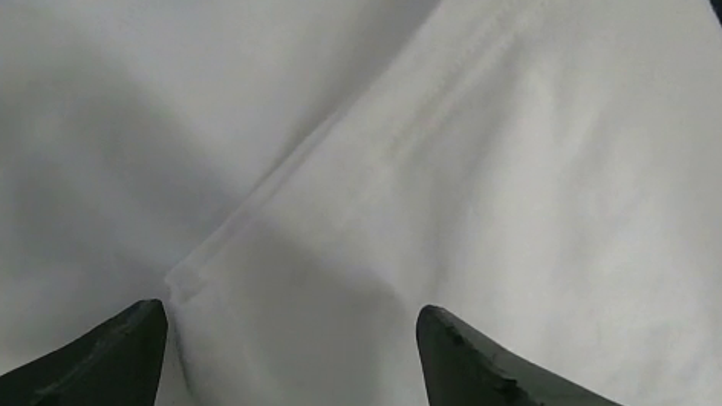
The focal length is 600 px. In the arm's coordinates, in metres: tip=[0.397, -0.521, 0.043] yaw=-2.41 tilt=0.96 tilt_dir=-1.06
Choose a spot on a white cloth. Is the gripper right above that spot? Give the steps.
White cloth: at (305, 109)
Going straight down, the gripper lands at: (276, 320)
Offset right in the picture ~ 0.009 m
Offset up in the picture ~ 0.059 m
Picture right, in the arm's axes = (cos(yaw), sin(yaw)) = (cos(-2.41), sin(-2.41)) = (-0.744, -0.668)
Picture up, in the arm's axes = (-sin(yaw), cos(yaw)) = (0.668, -0.744)
Move = offset right * picture right + offset up * picture up = 0.009 * (-0.744, -0.668) + 0.059 * (0.668, -0.744) = (0.033, -0.050) m
Target = tip + move = (0.397, -0.521) + (0.033, -0.050) = (0.430, -0.571) m
Distance to move = sqrt(0.033**2 + (-0.050)**2) = 0.060 m
Lined up (within 0.02 m)? 0.060 >= 0.02, so no
